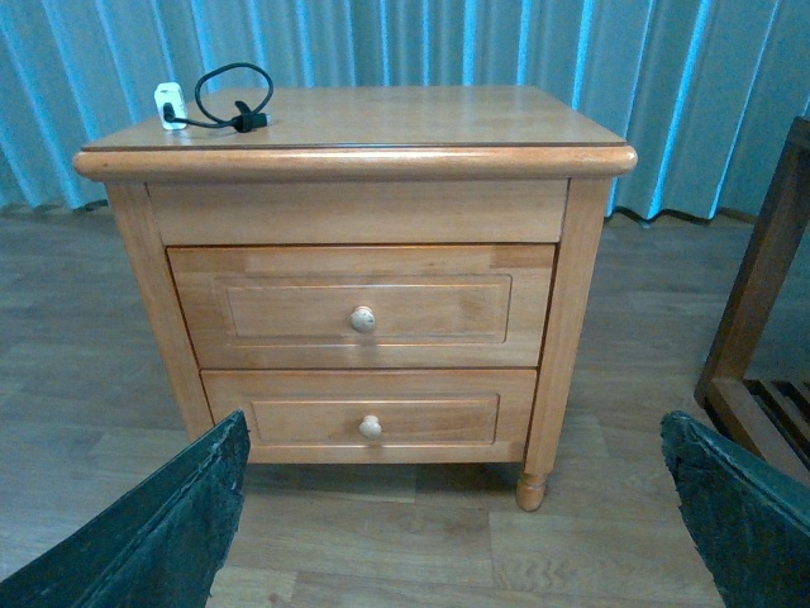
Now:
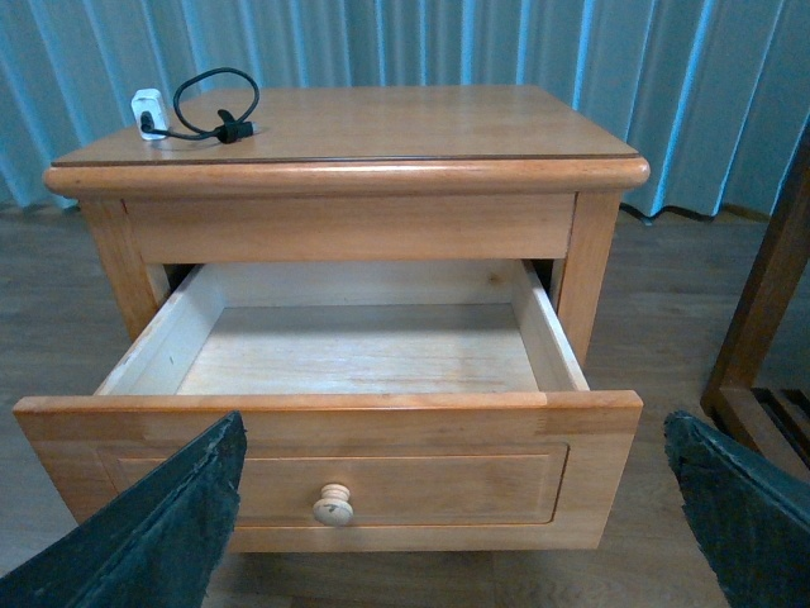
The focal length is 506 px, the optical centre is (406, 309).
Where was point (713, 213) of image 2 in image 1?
[709, 216]
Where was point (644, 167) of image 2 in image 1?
[632, 155]
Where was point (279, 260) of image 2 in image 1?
[290, 242]
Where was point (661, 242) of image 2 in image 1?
[658, 243]
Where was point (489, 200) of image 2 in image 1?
[487, 186]
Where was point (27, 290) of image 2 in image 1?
[38, 285]
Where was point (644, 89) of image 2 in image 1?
[642, 94]
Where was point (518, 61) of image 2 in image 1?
[518, 66]
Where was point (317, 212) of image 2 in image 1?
[327, 196]
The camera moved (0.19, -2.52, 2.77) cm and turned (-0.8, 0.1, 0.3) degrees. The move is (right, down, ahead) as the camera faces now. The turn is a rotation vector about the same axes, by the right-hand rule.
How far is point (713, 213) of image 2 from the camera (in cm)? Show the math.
Same point in image 1: (709, 216)
Lens distortion: small
With the camera's turn undone = (709, 216) rotated by (0.8, -0.1, -0.3) degrees = (708, 207)
Disparity in y = 207 − 213 = -6 px, too small to triangulate
Depth ≈ 162.5 cm
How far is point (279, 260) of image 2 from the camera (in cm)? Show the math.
Same point in image 1: (290, 242)
Lens distortion: small
With the camera's turn undone = (290, 242) rotated by (0.8, -0.1, -0.3) degrees = (288, 235)
Disparity in y = 235 − 260 = -25 px
Pixels from centre = 235 − 309 = -74 px
Depth = (focal length × move down − pixels from centre × move ahead) / disparity = (506 × (-2.52) − (-74) × 2.77) / (-25) = (-1275.12 − (-204.98)) / (-25) = -1070.14 / (-25) = 42.8 cm
